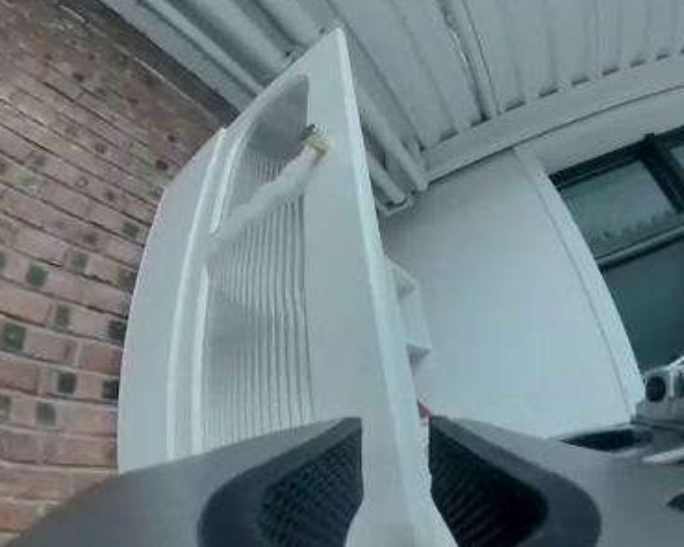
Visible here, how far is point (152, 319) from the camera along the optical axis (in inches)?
15.61

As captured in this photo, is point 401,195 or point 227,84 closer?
point 227,84

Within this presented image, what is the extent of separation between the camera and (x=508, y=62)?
1.180m

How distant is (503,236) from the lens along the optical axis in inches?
53.14

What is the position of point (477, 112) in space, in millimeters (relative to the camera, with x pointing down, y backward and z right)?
(-1048, -1511, 826)

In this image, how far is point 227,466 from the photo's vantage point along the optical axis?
68mm

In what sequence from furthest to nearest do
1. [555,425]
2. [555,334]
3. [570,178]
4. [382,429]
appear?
[570,178]
[555,334]
[555,425]
[382,429]

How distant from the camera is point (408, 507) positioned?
114mm

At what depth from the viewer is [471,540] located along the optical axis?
0.217ft

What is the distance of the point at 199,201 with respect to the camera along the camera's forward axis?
0.435 metres

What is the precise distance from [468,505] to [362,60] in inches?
64.79

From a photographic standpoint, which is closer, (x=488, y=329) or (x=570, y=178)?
(x=488, y=329)

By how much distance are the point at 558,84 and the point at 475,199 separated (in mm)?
962

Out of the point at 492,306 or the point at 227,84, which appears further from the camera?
the point at 492,306

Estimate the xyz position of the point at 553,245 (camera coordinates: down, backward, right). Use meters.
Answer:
(-0.153, -1.172, 1.065)

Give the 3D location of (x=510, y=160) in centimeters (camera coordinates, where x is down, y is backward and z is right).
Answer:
(-72.3, -147.3, 102.2)

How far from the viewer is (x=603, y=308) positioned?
93.6cm

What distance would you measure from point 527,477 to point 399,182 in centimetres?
166.0

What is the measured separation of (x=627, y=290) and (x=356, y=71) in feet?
6.326

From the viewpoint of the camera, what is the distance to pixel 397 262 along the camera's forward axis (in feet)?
5.518

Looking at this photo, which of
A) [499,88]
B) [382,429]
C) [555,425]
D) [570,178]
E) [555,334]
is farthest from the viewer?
[570,178]

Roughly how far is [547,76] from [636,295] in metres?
1.424

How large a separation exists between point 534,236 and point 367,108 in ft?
3.435
